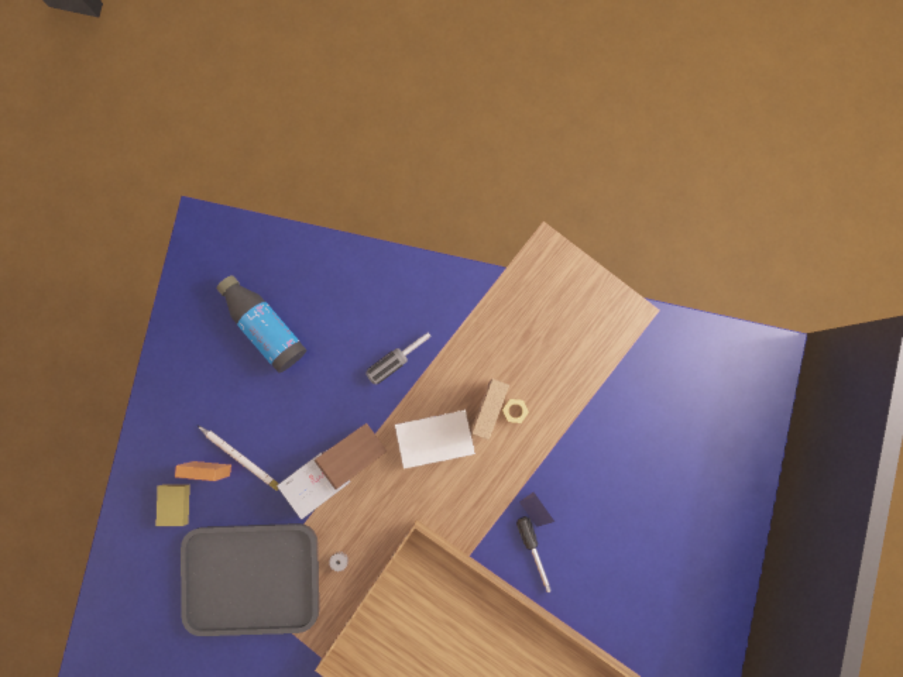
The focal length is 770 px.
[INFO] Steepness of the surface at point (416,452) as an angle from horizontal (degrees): 0 degrees
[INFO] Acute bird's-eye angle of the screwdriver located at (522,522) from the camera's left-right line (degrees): 70 degrees
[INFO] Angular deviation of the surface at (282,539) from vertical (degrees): 90 degrees
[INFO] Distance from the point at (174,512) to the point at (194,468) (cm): 9.2 cm
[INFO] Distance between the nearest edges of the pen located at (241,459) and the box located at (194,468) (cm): 1.1 cm
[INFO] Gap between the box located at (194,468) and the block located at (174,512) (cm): 1.8 cm
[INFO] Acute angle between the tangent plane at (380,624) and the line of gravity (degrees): 90 degrees
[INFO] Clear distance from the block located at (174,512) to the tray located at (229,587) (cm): 1.2 cm
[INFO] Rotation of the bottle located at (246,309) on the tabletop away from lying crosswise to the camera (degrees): 49 degrees
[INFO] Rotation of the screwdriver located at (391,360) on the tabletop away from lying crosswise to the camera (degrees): 37 degrees
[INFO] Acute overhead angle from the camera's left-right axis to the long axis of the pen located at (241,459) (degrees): 37 degrees
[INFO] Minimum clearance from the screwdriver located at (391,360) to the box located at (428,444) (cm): 6.2 cm
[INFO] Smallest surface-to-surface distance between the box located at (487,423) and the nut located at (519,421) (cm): 0.8 cm
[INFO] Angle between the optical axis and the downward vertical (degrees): 4 degrees
